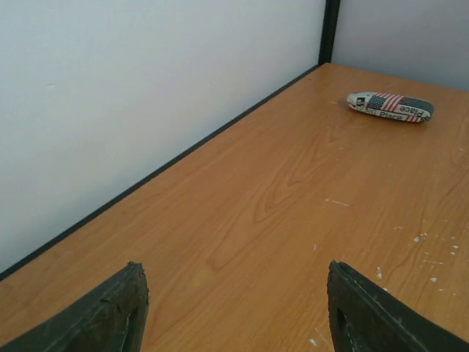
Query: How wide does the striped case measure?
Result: Approx. 50 mm.
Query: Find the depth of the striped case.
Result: Approx. 559 mm.
